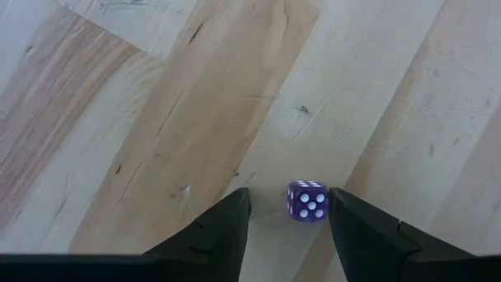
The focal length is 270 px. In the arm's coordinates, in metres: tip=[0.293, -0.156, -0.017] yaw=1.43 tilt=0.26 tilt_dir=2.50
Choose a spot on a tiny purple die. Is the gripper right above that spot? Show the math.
Tiny purple die: at (308, 204)
Going straight down, the gripper lands at: (290, 197)
Error right in the image ≈ 0.004 m
Error up in the image ≈ 0.001 m
Image right, in the arm's axes = (cos(yaw), sin(yaw)) = (cos(1.43), sin(1.43)) = (0.140, 0.990)
Image up, in the arm's axes = (-sin(yaw), cos(yaw)) = (-0.990, 0.140)
Move = error right × image right + error up × image up = 0.004 × (0.140, 0.990) + 0.001 × (-0.990, 0.140) = (0.000, 0.004) m
Goal = tip + move = (0.293, -0.156) + (0.000, 0.004) = (0.293, -0.152) m
Distance to move = √(0.000² + 0.004²) = 0.004 m
Lined up (within 0.02 m)? 0.004 < 0.02, so yes
